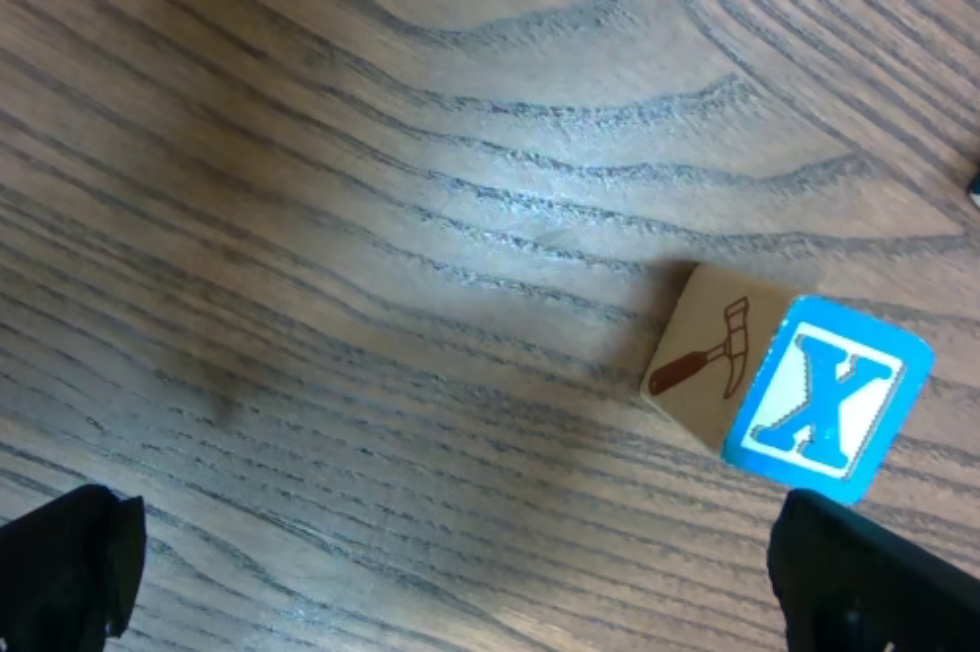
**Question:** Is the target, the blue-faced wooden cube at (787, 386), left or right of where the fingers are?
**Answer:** Right.

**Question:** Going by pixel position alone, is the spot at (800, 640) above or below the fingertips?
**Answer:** Below.

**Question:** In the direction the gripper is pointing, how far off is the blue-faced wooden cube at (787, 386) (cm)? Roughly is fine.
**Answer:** 2 centimeters.

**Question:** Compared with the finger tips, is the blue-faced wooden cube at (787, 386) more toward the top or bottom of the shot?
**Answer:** Top.

